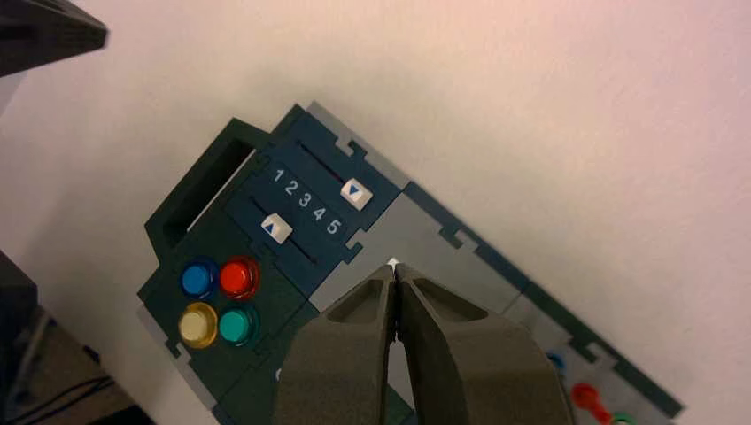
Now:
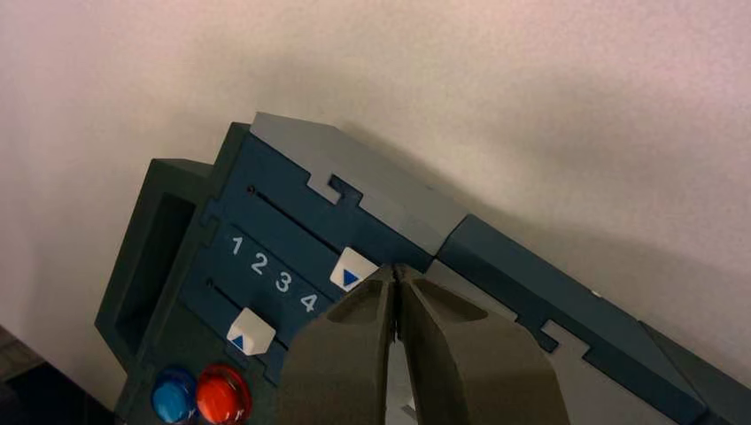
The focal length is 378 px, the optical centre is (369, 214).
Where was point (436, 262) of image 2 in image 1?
[402, 194]
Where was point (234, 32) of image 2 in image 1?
[289, 66]
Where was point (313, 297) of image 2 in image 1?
[323, 210]
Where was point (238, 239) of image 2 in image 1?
[281, 171]
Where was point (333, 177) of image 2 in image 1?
[351, 141]
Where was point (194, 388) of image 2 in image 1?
[217, 270]
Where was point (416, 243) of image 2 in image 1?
[393, 182]
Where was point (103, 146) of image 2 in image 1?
[159, 122]
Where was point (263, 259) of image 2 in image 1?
[295, 185]
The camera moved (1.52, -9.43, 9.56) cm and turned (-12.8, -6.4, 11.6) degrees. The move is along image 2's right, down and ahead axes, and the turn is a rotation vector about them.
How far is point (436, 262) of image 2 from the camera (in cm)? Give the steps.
Match in image 1: (402, 194)
Lens distortion: small
With the camera's turn undone = (402, 194) rotated by (12.8, 6.4, -11.6) degrees = (433, 95)
Parallax in y = 95 - 262 = -167 px
Pixels from centre = 95 - 214 = -119 px
Depth = (focal length * move down - pixels from centre * move ahead) / parallax = (378 * (-9.43) - (-119) * 9.56) / (-167) = (-3564.54 - (-1137.64)) / (-167) = -2426.9 / (-167) = 14.5 cm
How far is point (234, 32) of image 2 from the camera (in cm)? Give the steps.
Match in image 1: (289, 66)
Lens distortion: small
With the camera's turn undone = (289, 66) rotated by (12.8, 6.4, -11.6) degrees = (286, -19)
Parallax in x = 286 - 234 = 52 px
Pixels from centre = 286 - 369 = -83 px
Depth = (focal length * move right - pixels from centre * move ahead) / parallax = (378 * 1.52 - (-83) * 9.56) / 52 = (574.56 - (-793.48)) / 52 = 1368.04 / 52 = 26.3 cm
